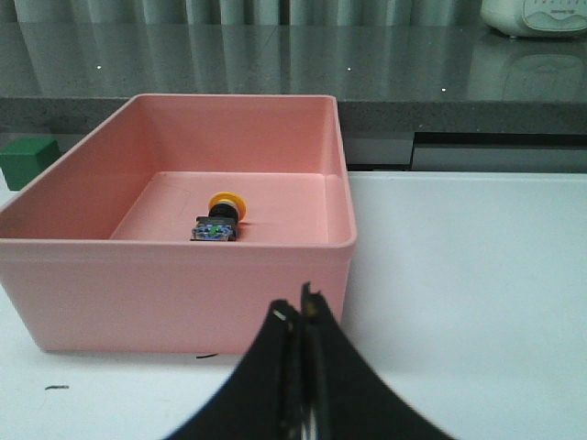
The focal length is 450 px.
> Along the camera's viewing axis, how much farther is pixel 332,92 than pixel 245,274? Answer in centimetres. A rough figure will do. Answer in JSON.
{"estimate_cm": 30}
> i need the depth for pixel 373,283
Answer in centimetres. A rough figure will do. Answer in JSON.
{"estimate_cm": 40}
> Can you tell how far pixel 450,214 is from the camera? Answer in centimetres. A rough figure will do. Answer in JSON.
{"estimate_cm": 50}
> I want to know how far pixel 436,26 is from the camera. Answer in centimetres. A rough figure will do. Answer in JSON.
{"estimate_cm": 109}
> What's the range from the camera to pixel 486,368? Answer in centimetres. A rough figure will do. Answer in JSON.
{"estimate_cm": 31}
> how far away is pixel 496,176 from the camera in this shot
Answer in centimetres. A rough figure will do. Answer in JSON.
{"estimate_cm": 58}
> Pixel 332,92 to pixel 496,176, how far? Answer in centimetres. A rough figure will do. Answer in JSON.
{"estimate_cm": 23}
